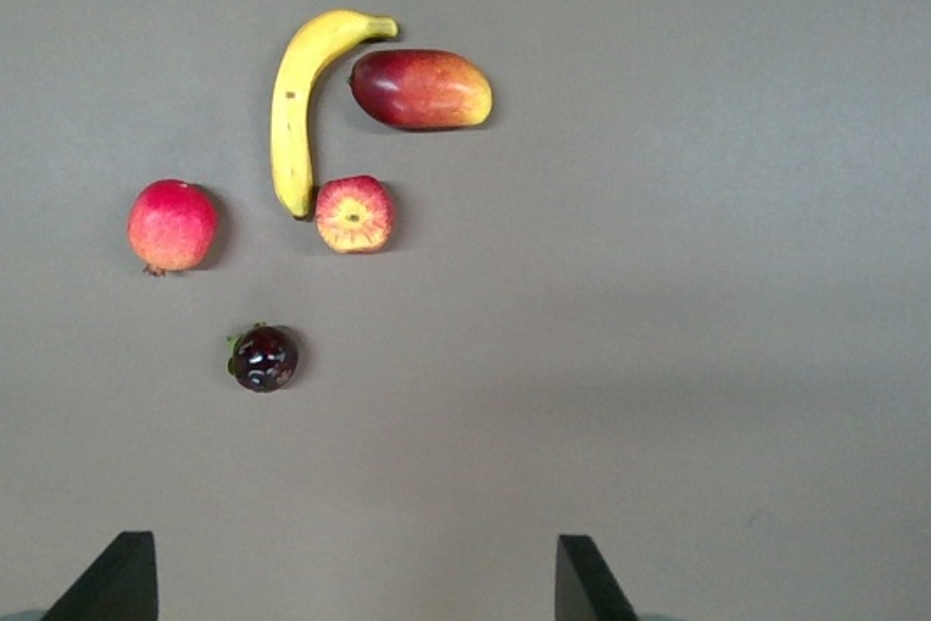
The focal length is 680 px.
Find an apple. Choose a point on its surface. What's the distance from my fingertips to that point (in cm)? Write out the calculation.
Where the fingertips would meet: at (355, 569), depth ≈ 16.4 cm
Apple: at (355, 213), depth ≈ 56.9 cm
Ahead = object depth - fingertip depth = 56.9 - 16.4 = 40.5 cm
Right of the fingertips ≈ -2.6 cm
Down from the fingertips ≈ -14.6 cm
Total distance = sqrt(ahead^2 + right^2 + down^2) = sqrt(40.5^2 + (-2.6)^2 + (-14.6)^2) = 43.1 cm
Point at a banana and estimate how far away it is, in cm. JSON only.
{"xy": [298, 104], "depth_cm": 58.5}
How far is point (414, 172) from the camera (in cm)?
62.6
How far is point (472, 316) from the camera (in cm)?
64.3
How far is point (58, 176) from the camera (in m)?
0.64
